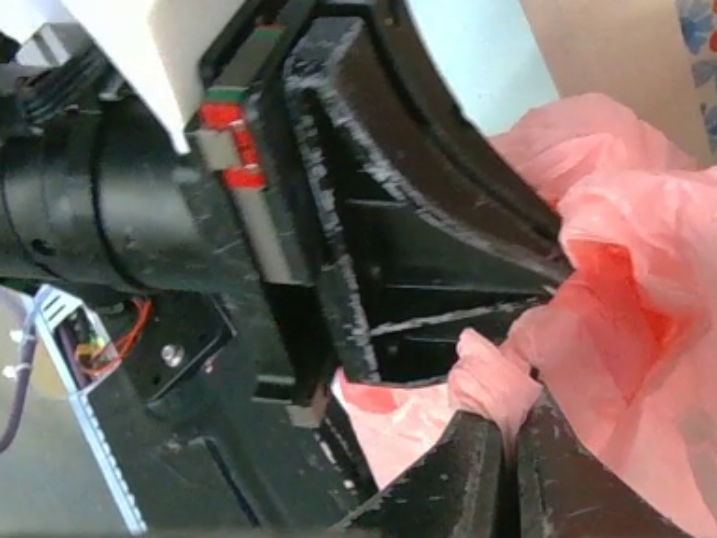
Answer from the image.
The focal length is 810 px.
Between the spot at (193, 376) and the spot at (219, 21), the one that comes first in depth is the spot at (219, 21).
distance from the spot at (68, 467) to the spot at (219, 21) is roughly 0.452 m
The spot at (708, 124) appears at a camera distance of 0.339 m.
